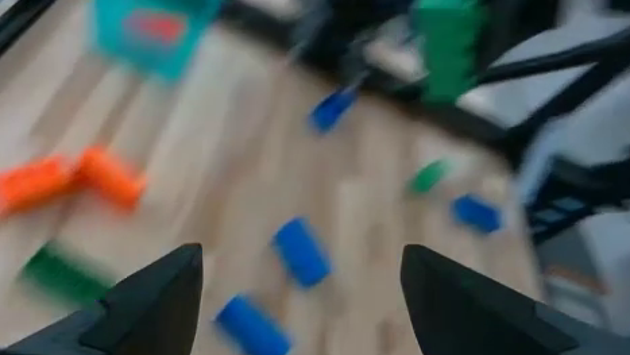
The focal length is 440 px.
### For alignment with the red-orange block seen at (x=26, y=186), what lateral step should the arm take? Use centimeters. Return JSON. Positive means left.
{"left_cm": 21.8}

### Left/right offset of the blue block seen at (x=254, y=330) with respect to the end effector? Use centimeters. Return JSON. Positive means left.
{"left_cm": 2.4}

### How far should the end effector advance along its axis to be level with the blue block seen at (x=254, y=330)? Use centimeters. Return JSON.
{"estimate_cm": 20.8}

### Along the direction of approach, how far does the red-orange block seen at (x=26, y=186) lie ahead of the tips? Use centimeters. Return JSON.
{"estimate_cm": 25.1}

